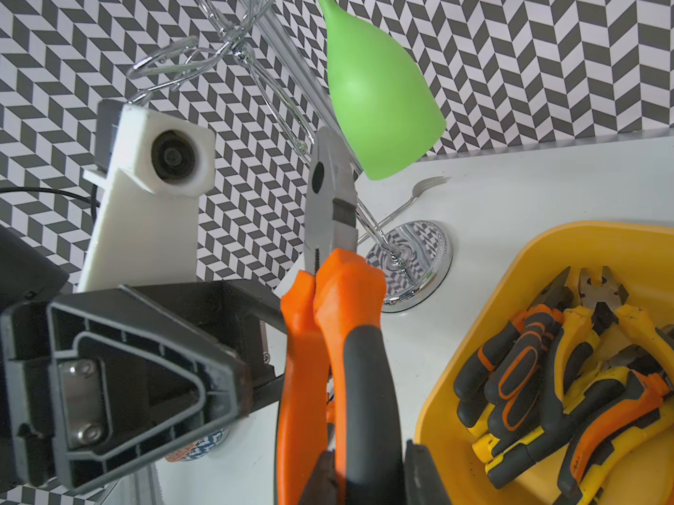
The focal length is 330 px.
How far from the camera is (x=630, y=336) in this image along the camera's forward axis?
0.227m

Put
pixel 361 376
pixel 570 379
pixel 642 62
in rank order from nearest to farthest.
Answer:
pixel 361 376 → pixel 570 379 → pixel 642 62

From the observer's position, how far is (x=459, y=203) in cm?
49.3

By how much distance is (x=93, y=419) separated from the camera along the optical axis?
0.113 meters

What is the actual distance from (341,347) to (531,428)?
8.39 inches

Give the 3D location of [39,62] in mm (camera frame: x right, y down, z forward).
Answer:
(-416, -247, 477)

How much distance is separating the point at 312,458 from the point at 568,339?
217 millimetres

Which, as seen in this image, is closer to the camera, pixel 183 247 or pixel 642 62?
pixel 183 247

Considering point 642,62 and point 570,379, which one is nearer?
point 570,379

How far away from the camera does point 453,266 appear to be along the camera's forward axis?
42.0 centimetres

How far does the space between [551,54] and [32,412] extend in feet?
1.750

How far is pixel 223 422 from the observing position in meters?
0.100

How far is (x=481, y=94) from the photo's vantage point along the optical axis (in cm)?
48.3

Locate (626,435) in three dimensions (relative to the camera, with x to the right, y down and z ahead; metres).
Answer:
(0.183, 0.108, 0.195)

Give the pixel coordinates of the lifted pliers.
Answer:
[331, 207]

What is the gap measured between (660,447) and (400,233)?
328mm

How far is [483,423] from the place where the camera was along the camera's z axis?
0.825ft

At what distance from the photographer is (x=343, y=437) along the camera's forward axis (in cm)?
7.5
